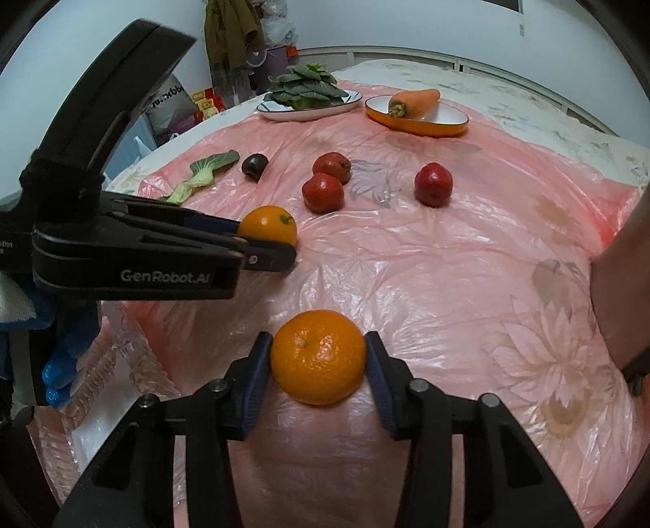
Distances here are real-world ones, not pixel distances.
- Distance, the spot at pixel (x=355, y=338) to the spot at pixel (x=233, y=336)? Tell me briefly.
- About 7cm, straight-line.
- The mandarin at pixel (x=318, y=356) from the spot at pixel (x=117, y=336), distance? Tell me briefly.
- They're about 13cm apart.
- the mandarin at pixel (x=318, y=356) further than 20cm from cam
- No.
